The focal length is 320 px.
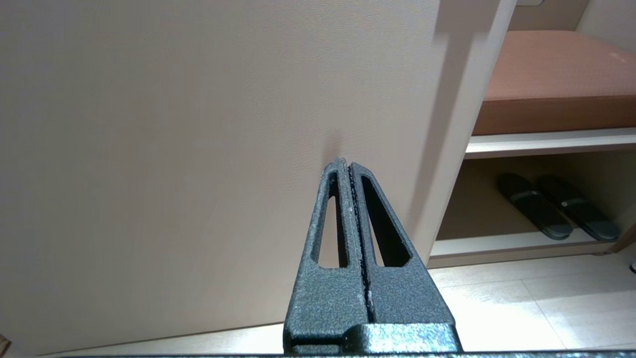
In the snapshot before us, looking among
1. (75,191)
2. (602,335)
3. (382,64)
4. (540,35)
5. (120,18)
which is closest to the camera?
(120,18)

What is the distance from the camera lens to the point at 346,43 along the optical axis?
398 mm

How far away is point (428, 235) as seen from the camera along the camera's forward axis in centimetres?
66.8

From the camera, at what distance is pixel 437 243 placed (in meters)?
0.925

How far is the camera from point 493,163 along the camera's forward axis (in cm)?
118.2

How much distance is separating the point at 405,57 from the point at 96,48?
0.372m

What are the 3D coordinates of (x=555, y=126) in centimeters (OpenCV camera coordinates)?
(52.5, -12.6, 70.3)

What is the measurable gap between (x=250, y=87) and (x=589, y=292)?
1.066m

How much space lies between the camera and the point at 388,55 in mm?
417

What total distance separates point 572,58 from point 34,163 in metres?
1.125

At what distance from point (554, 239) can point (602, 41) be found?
0.586m

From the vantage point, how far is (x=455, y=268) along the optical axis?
94.1 centimetres

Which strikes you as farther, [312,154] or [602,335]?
[602,335]

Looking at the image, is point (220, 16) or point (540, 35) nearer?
point (220, 16)

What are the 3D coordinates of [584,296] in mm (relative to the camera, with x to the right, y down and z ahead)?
(744, 313, 885)

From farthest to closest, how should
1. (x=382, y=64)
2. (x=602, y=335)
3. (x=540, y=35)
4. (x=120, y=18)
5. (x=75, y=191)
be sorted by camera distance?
(x=540, y=35), (x=602, y=335), (x=75, y=191), (x=382, y=64), (x=120, y=18)

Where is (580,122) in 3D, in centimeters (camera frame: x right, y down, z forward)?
(58.1, -13.6, 70.2)

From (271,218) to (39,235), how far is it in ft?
1.267

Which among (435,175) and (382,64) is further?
(435,175)

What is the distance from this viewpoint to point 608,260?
0.968 m

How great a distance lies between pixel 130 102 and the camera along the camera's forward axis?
410 millimetres

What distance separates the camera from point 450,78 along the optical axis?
44.8 centimetres

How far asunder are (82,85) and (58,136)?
0.091 m
